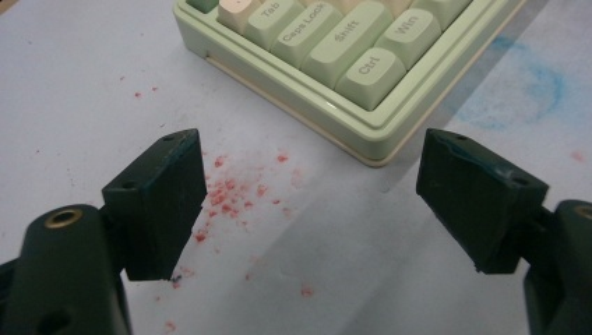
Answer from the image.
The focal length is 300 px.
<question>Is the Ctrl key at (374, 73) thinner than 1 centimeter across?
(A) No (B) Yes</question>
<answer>A</answer>
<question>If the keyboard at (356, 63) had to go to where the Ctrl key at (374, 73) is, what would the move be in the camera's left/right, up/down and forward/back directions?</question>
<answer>right by 0.6 centimeters, down by 0.5 centimeters, back by 0.5 centimeters</answer>
